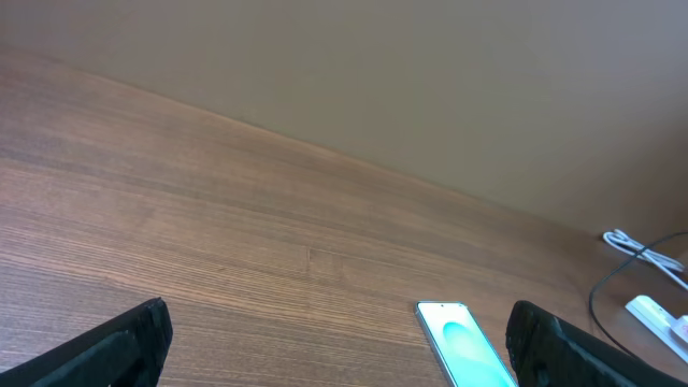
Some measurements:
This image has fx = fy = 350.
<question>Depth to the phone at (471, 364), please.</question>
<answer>32.5 cm.</answer>
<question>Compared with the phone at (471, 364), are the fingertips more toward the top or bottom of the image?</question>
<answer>Top.</answer>
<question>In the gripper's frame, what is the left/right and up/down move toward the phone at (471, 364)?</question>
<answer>12.0 cm right and 21.4 cm down.</answer>
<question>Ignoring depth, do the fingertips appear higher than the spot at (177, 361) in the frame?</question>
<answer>Yes.</answer>
